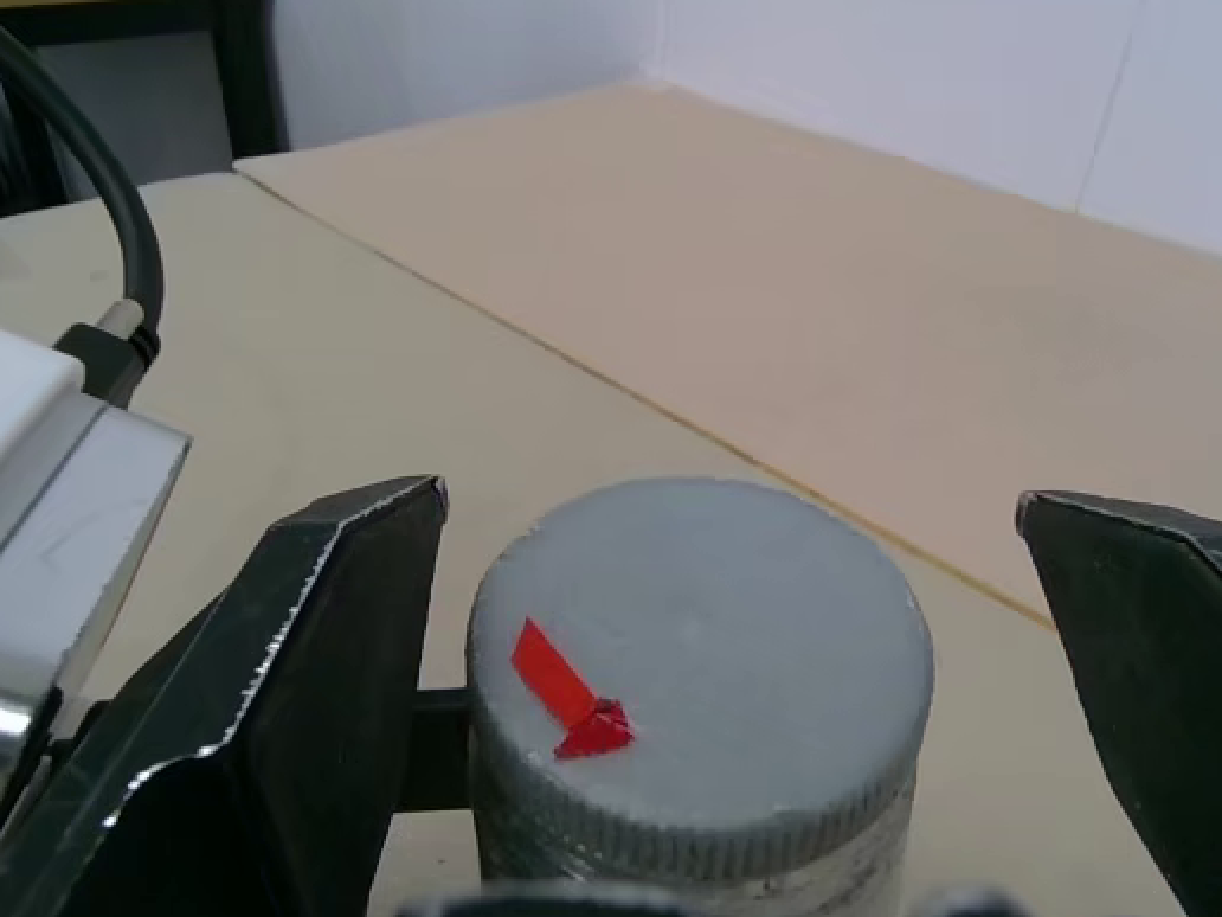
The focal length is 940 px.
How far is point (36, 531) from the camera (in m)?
0.085
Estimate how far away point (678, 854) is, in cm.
7.5
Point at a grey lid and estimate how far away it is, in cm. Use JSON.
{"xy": [759, 640], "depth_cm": 9.0}
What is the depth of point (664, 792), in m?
0.075
